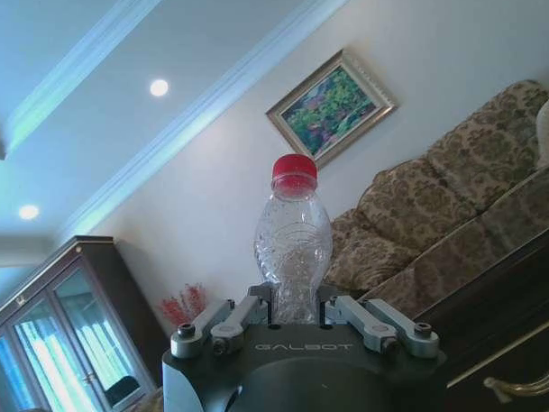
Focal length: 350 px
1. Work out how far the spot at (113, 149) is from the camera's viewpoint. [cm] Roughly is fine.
approx. 292 centimetres
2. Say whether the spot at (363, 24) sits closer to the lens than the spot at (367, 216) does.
no
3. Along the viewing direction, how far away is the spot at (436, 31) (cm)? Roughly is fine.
approx. 256 centimetres
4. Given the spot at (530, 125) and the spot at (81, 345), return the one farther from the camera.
the spot at (81, 345)
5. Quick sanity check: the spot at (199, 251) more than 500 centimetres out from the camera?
no
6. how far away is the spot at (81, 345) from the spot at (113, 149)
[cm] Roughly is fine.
approx. 159 centimetres
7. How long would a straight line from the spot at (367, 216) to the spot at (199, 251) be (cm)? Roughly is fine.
approx. 142 centimetres
